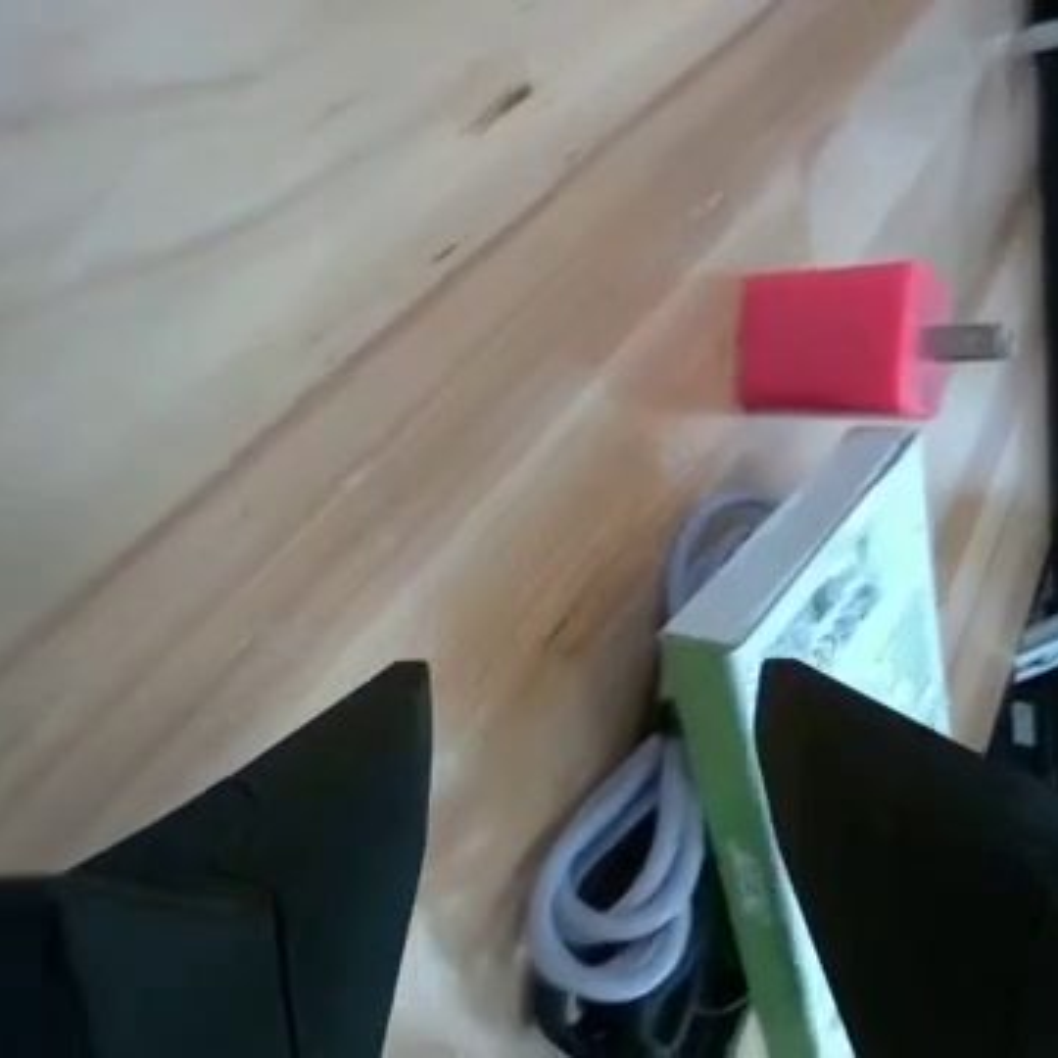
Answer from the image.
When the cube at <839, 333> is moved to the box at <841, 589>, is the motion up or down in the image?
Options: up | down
down
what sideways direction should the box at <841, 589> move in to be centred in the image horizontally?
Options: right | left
left
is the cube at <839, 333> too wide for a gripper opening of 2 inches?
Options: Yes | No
No
